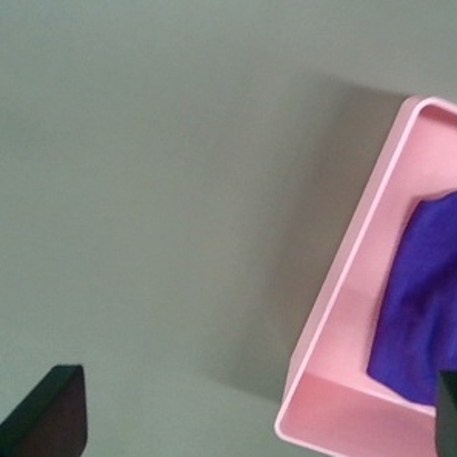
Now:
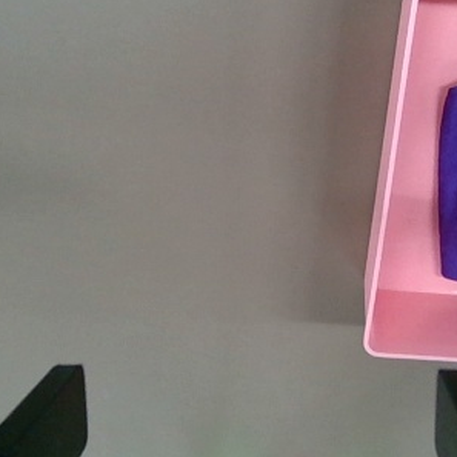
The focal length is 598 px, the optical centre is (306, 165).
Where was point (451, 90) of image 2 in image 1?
[422, 202]
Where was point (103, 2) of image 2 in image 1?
[123, 27]
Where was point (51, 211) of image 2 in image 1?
[5, 207]
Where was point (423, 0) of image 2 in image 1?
[421, 116]
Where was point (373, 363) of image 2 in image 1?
[276, 445]
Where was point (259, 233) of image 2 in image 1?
[203, 285]
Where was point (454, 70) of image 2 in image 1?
[430, 184]
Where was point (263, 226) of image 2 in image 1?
[209, 280]
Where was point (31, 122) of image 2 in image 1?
[15, 116]
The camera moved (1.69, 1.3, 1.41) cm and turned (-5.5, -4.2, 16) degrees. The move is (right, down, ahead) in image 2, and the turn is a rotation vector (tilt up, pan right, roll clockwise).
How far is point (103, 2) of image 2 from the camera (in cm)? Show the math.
In image 1: (123, 27)
Lens distortion: small
Without the rotation = (123, 27) rotated by (5.5, 4.2, -16) degrees = (127, 20)
Parallax in x = 127 - 103 = 24 px
Pixels from centre = 127 - 306 = -179 px
Depth = (focal length × move right - pixels from centre × move ahead) / parallax = (598 × 1.69 - (-179) × 1.41) / 24 = (1010.62 - (-252.39)) / 24 = 1263.01 / 24 = 52.6 cm
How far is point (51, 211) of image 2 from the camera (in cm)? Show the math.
In image 1: (5, 207)
Lens distortion: small
Without the rotation = (5, 207) rotated by (5.5, 4.2, -16) degrees = (74, 222)
Parallax in x = 74 - 51 = 23 px
Pixels from centre = 74 - 306 = -232 px
Depth = (focal length × move right - pixels from centre × move ahead) / parallax = (598 × 1.69 - (-232) × 1.41) / 23 = (1010.62 - (-327.12)) / 23 = 1337.74 / 23 = 58.2 cm
